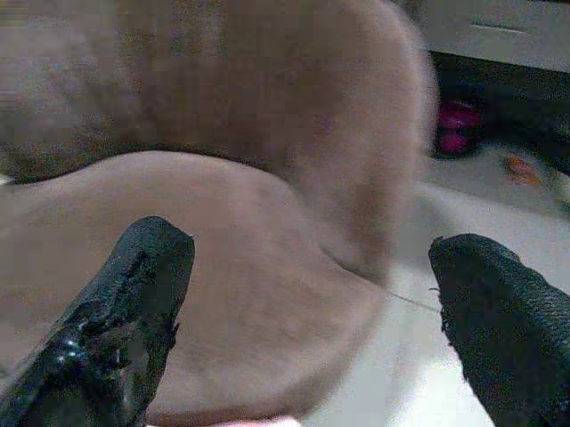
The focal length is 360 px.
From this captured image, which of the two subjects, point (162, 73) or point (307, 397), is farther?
point (162, 73)

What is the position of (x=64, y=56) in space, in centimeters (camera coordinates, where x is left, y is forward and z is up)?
(42.0, 69.0, 29.3)

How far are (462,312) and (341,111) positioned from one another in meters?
0.479

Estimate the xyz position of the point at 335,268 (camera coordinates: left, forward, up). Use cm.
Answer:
(-8.2, 58.5, -9.4)

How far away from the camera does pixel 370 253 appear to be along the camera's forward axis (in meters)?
0.532

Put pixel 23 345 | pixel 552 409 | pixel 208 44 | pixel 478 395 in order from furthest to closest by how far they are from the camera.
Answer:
pixel 208 44
pixel 23 345
pixel 478 395
pixel 552 409

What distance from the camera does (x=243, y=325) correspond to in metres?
0.488

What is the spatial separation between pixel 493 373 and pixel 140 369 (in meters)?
0.071

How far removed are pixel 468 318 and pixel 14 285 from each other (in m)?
0.621

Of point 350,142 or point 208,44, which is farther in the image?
point 208,44

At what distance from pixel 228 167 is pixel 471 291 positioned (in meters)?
0.713

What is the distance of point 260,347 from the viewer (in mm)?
476

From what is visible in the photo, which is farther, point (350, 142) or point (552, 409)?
point (350, 142)

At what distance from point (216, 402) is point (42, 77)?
65.4 centimetres

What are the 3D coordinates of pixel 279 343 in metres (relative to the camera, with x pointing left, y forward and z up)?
(0.007, 0.483, -0.179)

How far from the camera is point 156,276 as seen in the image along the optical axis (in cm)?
7.3

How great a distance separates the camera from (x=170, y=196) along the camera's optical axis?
66.9 centimetres

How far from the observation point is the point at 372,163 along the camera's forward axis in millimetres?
484

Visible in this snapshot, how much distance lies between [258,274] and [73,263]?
0.907ft

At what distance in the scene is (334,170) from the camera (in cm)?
53.3

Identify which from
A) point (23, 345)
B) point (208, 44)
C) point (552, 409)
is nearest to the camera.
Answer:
point (552, 409)

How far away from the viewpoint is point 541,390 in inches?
2.42

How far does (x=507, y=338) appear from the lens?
0.237 ft
